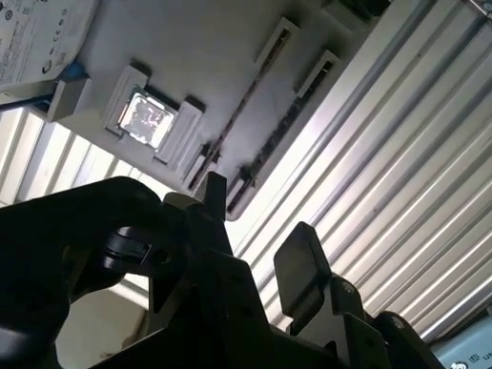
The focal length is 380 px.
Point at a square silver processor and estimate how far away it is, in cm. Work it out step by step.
Pixel: (147, 119)
Endpoints: (126, 107), (168, 132)
Size in the image = √((168 - 126)² + (132 - 107)²) = 49 px
Actual size ≈ 3.6 cm
Depth = focal length · actual size / size in the image = 380 · 3.6 / 49 = 27.9 cm
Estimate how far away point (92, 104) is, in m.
0.292
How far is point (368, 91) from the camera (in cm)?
28.9
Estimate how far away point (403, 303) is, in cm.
38.2
